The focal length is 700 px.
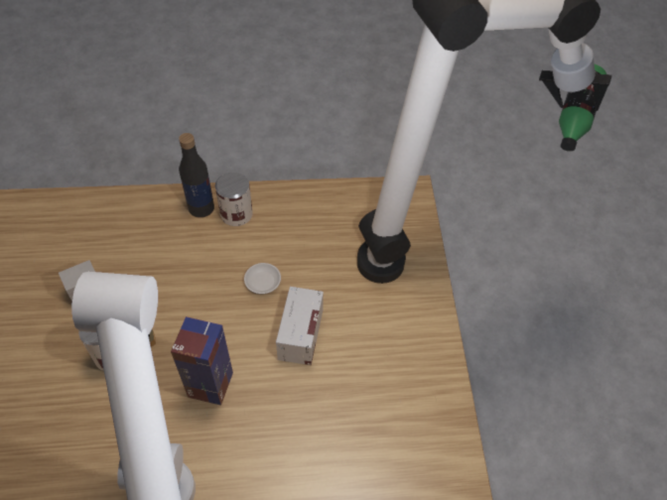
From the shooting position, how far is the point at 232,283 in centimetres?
152.8

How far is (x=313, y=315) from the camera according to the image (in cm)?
139.4

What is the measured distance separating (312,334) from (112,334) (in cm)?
54.6

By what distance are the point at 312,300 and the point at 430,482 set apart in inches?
16.48

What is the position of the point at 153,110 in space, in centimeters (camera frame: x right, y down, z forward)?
(-70.6, -54.8, 279.2)

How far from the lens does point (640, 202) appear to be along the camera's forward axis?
258.7 centimetres

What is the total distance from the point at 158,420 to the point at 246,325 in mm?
607

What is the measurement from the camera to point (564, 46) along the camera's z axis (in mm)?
1188

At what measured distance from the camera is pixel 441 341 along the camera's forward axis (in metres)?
1.456

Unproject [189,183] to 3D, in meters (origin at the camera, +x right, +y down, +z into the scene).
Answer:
(-0.310, -0.144, 1.524)

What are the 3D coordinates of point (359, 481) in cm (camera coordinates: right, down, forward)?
(4.9, 42.8, 129.0)

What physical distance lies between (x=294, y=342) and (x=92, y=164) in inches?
62.30

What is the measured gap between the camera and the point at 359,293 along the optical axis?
1.520m

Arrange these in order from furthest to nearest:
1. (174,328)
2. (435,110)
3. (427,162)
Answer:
(427,162)
(174,328)
(435,110)

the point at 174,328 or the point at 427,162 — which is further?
the point at 427,162

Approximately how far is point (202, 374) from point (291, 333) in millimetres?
195

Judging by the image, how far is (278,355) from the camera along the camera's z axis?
140.8 cm

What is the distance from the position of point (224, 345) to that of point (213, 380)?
0.065 metres

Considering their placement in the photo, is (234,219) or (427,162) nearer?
(234,219)

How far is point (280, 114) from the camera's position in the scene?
279.9cm

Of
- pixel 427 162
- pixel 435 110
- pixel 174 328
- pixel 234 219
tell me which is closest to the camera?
pixel 435 110

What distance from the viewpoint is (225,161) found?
2652 mm
